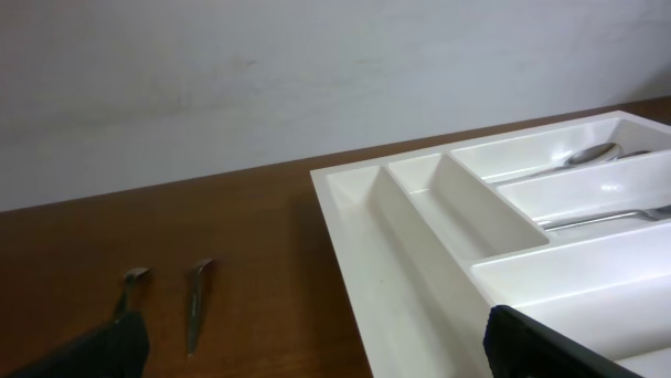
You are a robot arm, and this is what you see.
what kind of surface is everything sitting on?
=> it's all on a dark brown, wooden-looking tabletop.
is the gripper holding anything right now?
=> no, its fingers are open with nothing between them.
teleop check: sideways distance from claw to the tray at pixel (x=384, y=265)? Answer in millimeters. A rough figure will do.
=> Right by 65 mm
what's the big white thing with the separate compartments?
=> a cutlery tray
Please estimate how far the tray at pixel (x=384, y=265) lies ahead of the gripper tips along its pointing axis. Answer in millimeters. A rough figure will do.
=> 222 mm
